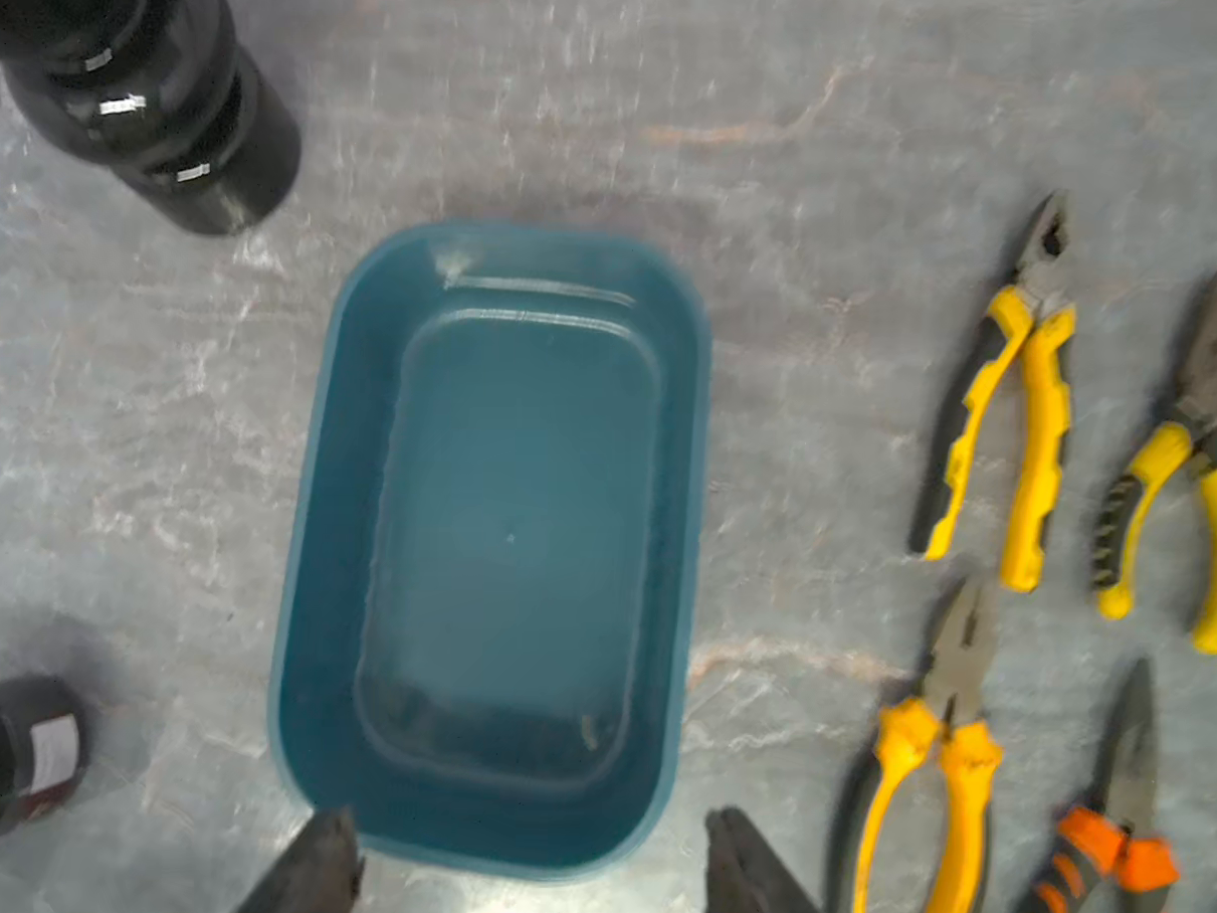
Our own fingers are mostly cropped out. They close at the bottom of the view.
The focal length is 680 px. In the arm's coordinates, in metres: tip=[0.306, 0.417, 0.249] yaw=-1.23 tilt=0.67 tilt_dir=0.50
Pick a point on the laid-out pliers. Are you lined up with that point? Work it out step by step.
Laid-out pliers: at (1028, 324)
Going straight down, the gripper lands at: (581, 684)
Offset right in the image ≈ 0.208 m
Offset up in the image ≈ 0.155 m
Image right, in the arm's axes = (cos(yaw), sin(yaw)) = (cos(-1.23), sin(-1.23)) = (0.334, -0.942)
Image up, in the arm's axes = (-sin(yaw), cos(yaw)) = (0.942, 0.334)
Move = offset right × image right + offset up × image up = 0.208 × (0.334, -0.942) + 0.155 × (0.942, 0.334) = (0.215, -0.144) m
New position = tip + move = (0.306, 0.417) + (0.215, -0.144) = (0.521, 0.273) m
Length of the move = √(0.215² + (-0.144)²) = 0.259 m
Lined up (within 0.02 m)? 0.259 ≥ 0.02, so no
